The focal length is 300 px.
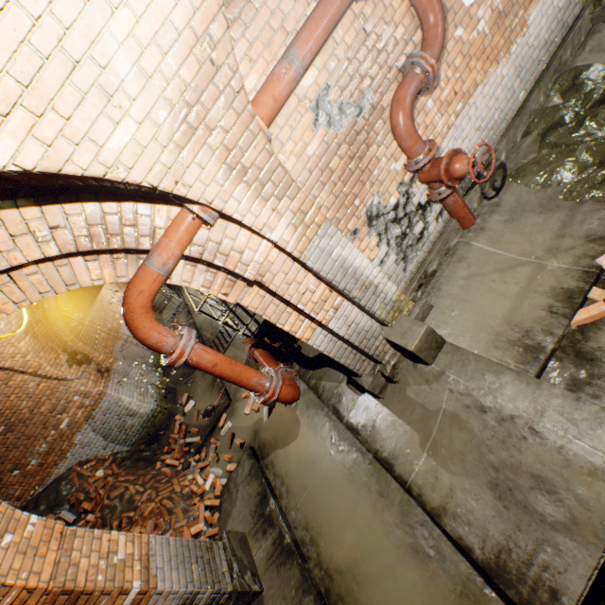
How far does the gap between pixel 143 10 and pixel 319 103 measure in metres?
1.64

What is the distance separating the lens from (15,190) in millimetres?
2027

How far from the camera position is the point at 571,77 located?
12.6ft

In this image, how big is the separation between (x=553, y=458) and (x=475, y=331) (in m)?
1.38

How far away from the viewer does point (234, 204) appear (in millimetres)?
2395

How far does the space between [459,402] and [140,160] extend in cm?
353

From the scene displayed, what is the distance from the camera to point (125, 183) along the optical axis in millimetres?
1958

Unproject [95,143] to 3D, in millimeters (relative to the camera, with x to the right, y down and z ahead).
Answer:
(-1112, -858, 1629)

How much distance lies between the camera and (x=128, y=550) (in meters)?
3.56

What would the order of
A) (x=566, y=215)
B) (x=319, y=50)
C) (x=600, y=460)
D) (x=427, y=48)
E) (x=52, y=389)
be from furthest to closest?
(x=52, y=389) → (x=566, y=215) → (x=427, y=48) → (x=319, y=50) → (x=600, y=460)

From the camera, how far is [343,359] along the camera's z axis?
3.77m

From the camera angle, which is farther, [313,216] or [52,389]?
[52,389]

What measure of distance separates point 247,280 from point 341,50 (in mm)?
2275

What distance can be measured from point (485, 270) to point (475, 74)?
2.28m

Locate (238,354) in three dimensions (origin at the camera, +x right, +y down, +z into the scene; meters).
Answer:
(-1.77, 1.43, 8.41)

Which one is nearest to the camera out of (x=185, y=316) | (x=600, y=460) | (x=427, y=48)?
(x=600, y=460)

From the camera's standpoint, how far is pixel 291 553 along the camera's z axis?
4.05 m

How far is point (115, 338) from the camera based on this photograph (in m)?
10.3

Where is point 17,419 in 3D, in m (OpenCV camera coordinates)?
(-6.13, 2.51, 6.50)

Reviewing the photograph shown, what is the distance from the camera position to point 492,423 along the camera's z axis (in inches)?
114

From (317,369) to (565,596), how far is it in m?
3.78

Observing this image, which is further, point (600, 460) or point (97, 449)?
point (97, 449)

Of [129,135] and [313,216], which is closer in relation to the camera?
[129,135]
